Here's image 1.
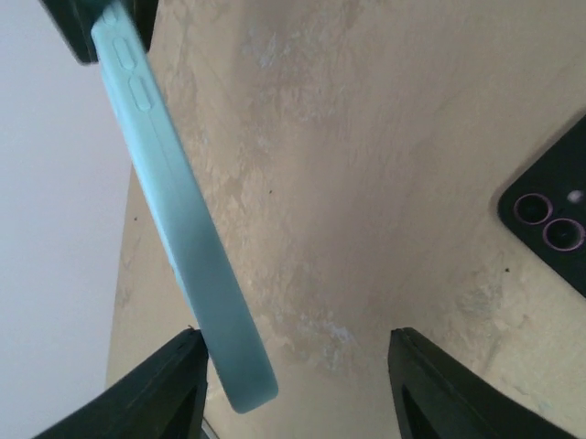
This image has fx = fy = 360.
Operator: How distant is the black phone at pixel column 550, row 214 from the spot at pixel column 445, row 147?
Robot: The spot at pixel column 445, row 147 and the black phone at pixel column 550, row 214 sit about 7.0 centimeters from each other.
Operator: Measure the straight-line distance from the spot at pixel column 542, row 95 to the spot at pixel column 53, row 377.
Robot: Going straight from the spot at pixel column 542, row 95 to the spot at pixel column 53, row 377 covers 76.0 centimeters.
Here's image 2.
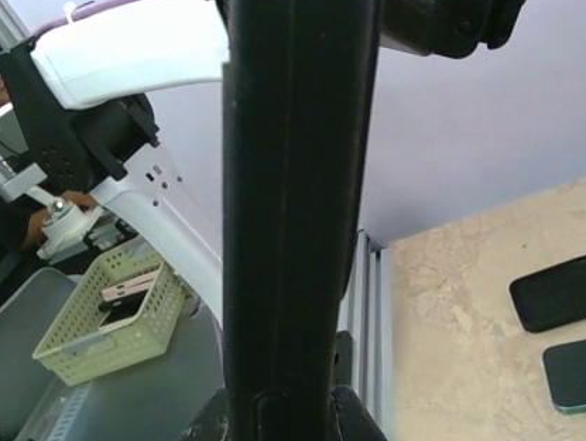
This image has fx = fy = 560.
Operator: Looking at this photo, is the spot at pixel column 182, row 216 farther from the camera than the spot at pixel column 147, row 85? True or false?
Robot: True
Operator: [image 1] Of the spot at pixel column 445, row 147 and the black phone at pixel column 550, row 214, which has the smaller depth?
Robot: For the spot at pixel column 445, row 147 versus the black phone at pixel column 550, row 214, closer to the camera is the black phone at pixel column 550, row 214.
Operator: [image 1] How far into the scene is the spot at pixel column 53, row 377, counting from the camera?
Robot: Seen from the camera, the spot at pixel column 53, row 377 lies at a depth of 60.3 centimeters.
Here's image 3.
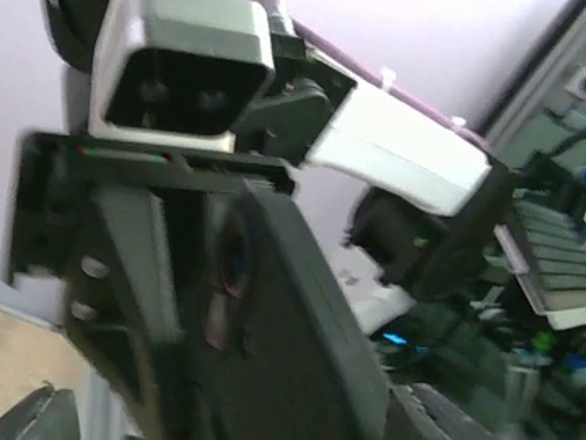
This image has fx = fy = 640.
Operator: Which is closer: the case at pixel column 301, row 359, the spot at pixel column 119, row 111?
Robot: Weighing the case at pixel column 301, row 359 against the spot at pixel column 119, row 111 for camera distance, the nearer is the case at pixel column 301, row 359.
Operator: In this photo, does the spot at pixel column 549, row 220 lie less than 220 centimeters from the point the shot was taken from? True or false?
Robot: True
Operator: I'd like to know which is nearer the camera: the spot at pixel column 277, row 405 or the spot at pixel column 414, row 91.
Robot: Between the spot at pixel column 414, row 91 and the spot at pixel column 277, row 405, the nearer to the camera turns out to be the spot at pixel column 277, row 405.
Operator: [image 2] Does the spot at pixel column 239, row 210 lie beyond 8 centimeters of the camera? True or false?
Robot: False
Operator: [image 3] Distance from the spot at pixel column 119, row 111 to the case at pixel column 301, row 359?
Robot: Straight-line distance, the case at pixel column 301, row 359 to the spot at pixel column 119, row 111: 10.6 centimeters.
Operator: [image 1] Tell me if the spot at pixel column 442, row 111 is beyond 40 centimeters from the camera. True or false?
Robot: False
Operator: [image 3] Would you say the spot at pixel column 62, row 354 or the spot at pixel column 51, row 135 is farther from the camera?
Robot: In terms of distance to the camera, between the spot at pixel column 62, row 354 and the spot at pixel column 51, row 135 the larger belongs to the spot at pixel column 62, row 354.
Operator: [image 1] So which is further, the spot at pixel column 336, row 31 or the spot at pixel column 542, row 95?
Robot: Comparing the spot at pixel column 542, row 95 and the spot at pixel column 336, row 31, the more distant object is the spot at pixel column 336, row 31.
